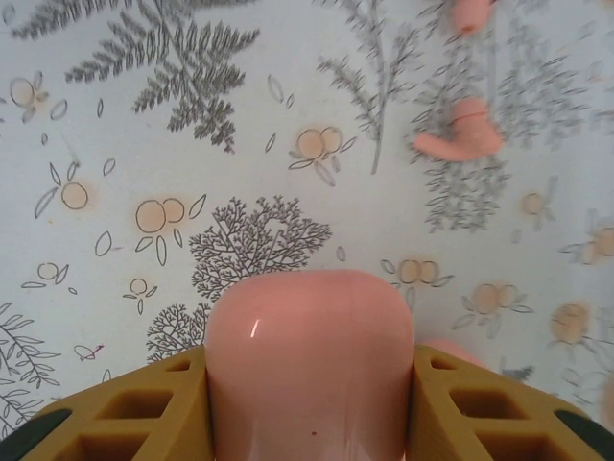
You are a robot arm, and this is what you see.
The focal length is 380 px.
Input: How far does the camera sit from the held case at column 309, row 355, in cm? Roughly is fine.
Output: 7 cm
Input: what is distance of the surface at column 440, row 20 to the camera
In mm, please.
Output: 136 mm
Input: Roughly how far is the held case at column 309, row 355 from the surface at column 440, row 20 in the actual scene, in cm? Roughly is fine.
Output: 13 cm
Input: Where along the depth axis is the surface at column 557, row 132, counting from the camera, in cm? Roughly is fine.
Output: 15 cm
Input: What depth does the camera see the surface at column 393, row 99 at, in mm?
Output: 137 mm
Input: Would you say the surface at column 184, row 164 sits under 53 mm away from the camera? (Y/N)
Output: N
